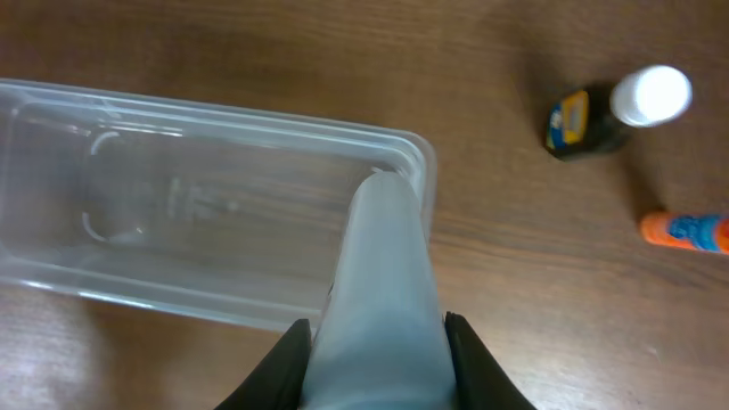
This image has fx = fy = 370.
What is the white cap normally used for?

It closes the bottle so the contents don't spill.

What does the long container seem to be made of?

Clear plastic

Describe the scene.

A gripper holding a pale, rounded object reaches in from the bottom over a brown, wood-look surface. A clear, rectangular container sits on the left. On the right are a small dark bottle with a white cap and, near the edge, an orange and blue object.

Which has the lower depth value, the white cap located at 615,112 or the spot at pixel 592,325?

white cap located at 615,112

